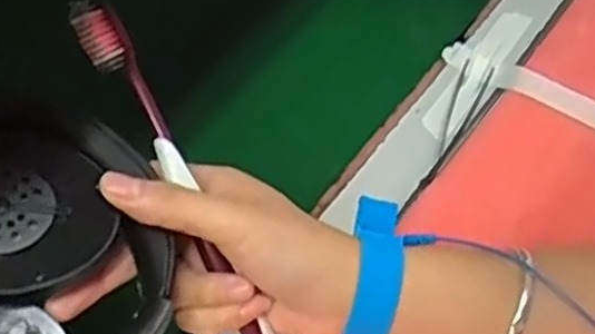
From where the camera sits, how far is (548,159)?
468 millimetres

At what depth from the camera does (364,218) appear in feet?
1.25

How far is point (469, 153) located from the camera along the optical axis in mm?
481

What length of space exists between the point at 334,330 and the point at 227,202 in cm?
7.5

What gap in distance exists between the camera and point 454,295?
1.163ft

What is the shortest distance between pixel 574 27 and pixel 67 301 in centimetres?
37.2

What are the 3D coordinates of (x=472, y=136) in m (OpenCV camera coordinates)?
(0.105, -0.018, 0.487)

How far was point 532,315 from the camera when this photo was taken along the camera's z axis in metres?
0.35

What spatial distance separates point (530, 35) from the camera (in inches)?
20.82

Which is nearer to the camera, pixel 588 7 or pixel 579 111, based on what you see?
pixel 579 111

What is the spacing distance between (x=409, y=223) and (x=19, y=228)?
21.9cm

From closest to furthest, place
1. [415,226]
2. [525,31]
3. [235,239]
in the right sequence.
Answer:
[235,239], [415,226], [525,31]

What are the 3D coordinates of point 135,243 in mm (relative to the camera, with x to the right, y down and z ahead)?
(-69, 33, 352)

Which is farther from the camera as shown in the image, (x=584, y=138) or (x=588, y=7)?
(x=588, y=7)

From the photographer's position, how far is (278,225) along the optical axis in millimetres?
344

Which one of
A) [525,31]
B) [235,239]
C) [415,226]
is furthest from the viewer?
[525,31]

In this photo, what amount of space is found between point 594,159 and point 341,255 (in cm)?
19.7

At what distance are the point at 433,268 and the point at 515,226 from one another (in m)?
0.11

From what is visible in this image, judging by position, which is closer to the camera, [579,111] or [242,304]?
[242,304]

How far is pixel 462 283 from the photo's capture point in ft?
1.17

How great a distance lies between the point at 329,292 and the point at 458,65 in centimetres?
22.0

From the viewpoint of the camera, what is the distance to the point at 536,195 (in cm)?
45.9

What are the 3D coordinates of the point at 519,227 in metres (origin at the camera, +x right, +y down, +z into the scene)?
(0.124, 0.034, 0.452)
